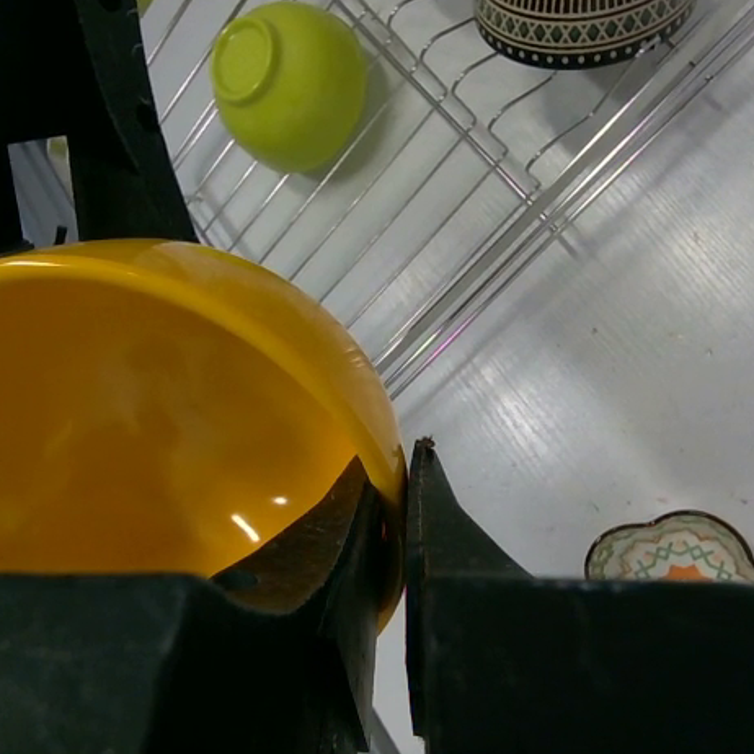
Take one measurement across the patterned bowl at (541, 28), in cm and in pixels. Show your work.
Real size ~ 9.2 cm
Edge pixels: (480, 30), (674, 30)
Size in the image = 674 - 480 = 194 px
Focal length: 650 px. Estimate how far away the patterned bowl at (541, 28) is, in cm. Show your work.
Depth = focal length * real size / size in the image = 650 * 9.2 / 194 = 30.8 cm
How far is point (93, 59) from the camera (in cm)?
17.4
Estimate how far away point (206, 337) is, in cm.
15.5
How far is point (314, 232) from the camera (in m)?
0.47
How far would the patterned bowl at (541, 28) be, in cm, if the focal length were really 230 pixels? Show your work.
Depth = focal length * real size / size in the image = 230 * 9.2 / 194 = 10.9 cm
